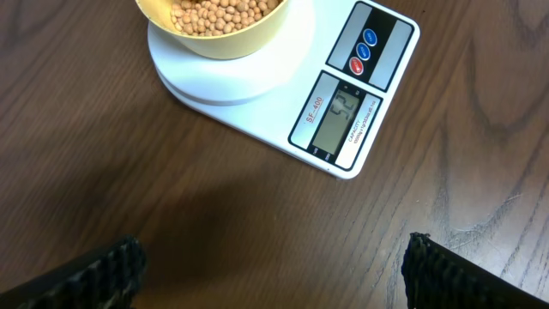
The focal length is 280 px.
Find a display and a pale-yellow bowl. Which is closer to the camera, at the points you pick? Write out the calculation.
Display: at (344, 106), depth ≈ 22.4 cm
Pale-yellow bowl: at (233, 45), depth ≈ 19.0 cm
Compare the depths: 19.0 < 22.4
Answer: pale-yellow bowl
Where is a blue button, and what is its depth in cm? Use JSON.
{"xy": [371, 38], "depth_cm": 23.4}
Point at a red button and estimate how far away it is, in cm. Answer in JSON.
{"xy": [355, 63], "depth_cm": 23.0}
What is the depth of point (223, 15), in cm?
21.2
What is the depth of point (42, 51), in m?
0.29
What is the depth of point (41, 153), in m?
0.26
